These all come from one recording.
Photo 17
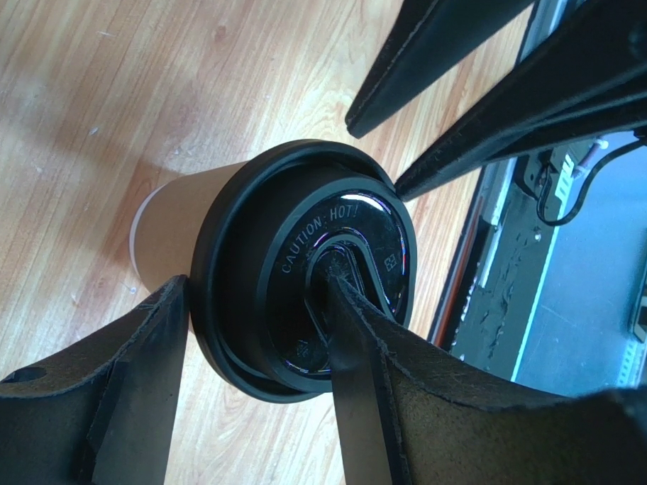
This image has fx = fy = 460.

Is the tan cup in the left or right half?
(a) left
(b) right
a
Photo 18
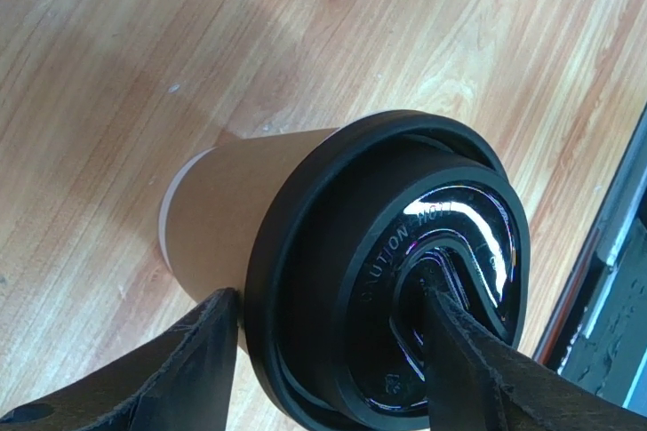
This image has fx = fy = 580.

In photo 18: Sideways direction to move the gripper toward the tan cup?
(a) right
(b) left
b
